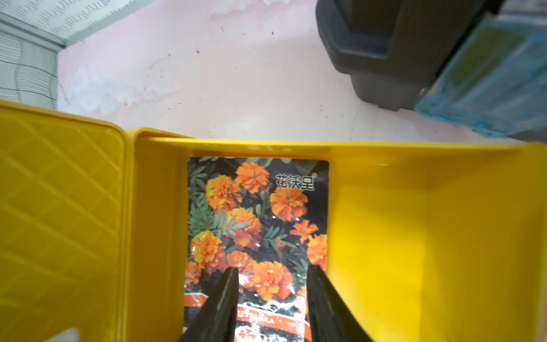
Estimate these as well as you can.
What advance is still needed to bring the fingertips level with the seed bag located at (254,213)?
Answer: About 57 mm.
If we only count the gripper's forward direction, how far is the drawer located at (385,236) from the fingertips?
Answer: About 48 mm.
Are you pointing at the drawer located at (385,236) closely enough that the miss is under 37 mm? (yes/no)
Answer: No.
Does the end effector need a leftward or rightward shift to align with the seed bag located at (254,213)?
Answer: Left.
